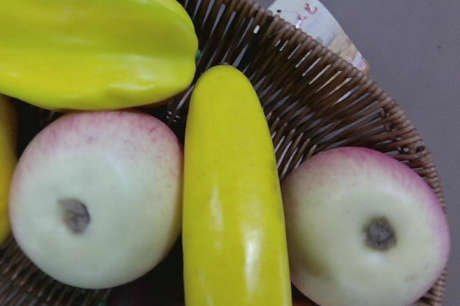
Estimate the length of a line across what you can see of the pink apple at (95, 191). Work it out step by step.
True span ≈ 7.1 cm
Edge pixels: (95, 111), (95, 287)
Apparent span = 287 − 111 = 176 px
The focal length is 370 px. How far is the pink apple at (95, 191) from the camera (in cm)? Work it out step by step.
Distance = focal length × true span ÷ apparent span = 370 × 7.1 ÷ 176 = 14.9 cm
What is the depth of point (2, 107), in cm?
16.8
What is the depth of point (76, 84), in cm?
14.8
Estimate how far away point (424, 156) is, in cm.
19.6
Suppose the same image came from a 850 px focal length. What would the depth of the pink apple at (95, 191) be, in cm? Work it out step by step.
Distance = focal length × true span ÷ apparent span = 850 × 7.1 ÷ 176 = 34.3 cm
